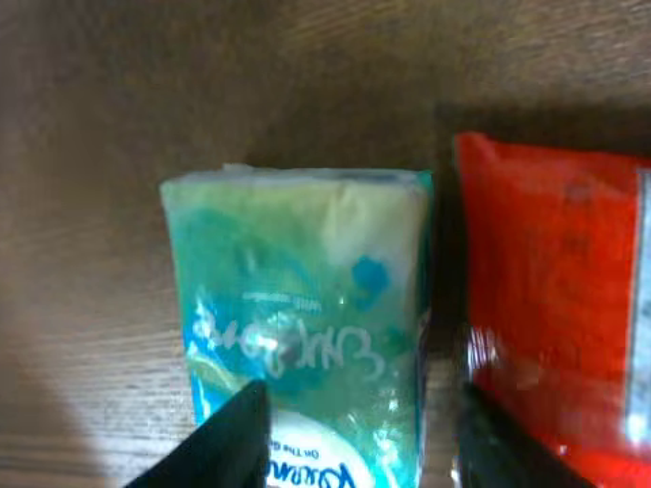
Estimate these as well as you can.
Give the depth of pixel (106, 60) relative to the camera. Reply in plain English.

Pixel (106, 60) lies at roughly 12.8 cm from the camera.

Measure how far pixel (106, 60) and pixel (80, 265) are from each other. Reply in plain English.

Pixel (106, 60) and pixel (80, 265) are 6.7 cm apart.

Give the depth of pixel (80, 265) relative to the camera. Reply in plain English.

The depth of pixel (80, 265) is 15.3 cm.

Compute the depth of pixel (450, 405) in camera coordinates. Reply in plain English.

Relative to the camera, pixel (450, 405) sits at a depth of 11.3 cm.

